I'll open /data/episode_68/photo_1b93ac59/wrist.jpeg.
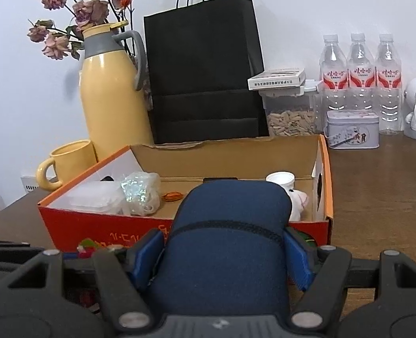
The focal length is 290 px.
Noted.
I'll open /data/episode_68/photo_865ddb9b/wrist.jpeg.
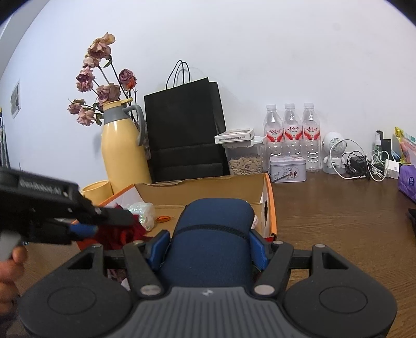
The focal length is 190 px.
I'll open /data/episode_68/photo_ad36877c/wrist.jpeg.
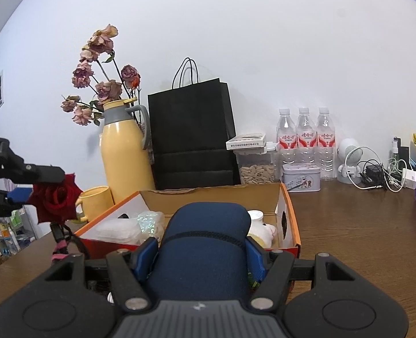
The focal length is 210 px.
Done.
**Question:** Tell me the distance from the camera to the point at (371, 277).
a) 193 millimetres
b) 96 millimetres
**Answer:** a

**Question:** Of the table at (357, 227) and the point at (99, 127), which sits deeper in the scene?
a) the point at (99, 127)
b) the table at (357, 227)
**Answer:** a

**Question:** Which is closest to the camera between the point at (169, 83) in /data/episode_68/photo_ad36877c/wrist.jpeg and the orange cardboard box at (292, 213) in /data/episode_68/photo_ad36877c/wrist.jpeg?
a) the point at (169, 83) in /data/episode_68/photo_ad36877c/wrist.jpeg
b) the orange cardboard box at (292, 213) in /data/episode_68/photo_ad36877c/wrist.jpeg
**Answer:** b

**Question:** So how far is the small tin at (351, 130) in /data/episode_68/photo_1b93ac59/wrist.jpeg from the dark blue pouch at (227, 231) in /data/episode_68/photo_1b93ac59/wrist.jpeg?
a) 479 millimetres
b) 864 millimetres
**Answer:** a

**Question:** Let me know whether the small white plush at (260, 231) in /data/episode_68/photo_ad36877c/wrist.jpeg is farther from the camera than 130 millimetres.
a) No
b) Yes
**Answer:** b

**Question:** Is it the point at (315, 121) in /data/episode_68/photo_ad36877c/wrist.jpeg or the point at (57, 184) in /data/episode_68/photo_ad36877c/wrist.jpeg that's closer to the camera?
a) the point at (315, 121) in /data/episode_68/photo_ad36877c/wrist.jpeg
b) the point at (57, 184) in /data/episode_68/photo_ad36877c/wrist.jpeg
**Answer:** b

